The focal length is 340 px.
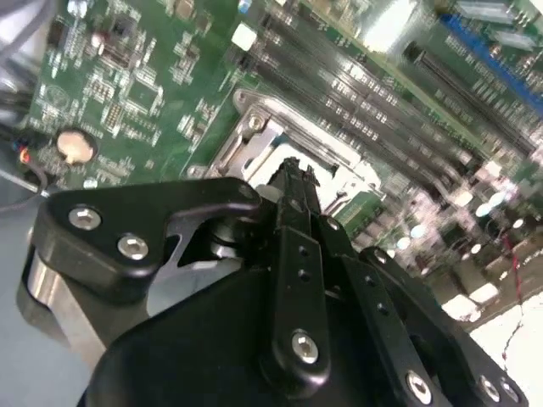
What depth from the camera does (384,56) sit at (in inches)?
6.54

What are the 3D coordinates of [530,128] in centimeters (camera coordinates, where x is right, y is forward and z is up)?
(14.4, 18.4, 4.1)

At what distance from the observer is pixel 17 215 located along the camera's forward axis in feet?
0.628

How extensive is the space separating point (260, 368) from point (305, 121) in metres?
0.145

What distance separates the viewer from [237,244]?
0.362 ft

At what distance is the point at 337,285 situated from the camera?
96mm

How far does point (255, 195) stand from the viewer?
0.368ft

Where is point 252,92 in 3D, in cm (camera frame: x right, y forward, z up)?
(-0.9, 17.8, 5.8)

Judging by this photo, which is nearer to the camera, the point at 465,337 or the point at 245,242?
the point at 465,337

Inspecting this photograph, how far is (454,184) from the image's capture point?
0.632 ft

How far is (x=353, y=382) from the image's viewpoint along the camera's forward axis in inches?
2.64

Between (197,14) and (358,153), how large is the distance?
11.2cm

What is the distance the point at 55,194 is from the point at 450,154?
0.194 m

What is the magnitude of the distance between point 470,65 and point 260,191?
12.9 centimetres

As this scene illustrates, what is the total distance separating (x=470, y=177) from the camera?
188 mm

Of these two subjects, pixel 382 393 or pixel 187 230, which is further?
pixel 187 230

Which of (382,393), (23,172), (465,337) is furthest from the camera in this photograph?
(23,172)

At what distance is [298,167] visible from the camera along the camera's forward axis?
15.4cm

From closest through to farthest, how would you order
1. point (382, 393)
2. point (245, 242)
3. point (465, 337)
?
point (382, 393), point (465, 337), point (245, 242)

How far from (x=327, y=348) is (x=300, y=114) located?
0.459 ft

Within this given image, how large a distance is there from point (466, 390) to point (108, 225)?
8.8 centimetres

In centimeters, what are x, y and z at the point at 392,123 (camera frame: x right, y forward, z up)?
(6.7, 18.4, 4.3)

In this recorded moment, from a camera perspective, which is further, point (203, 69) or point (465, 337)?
point (203, 69)
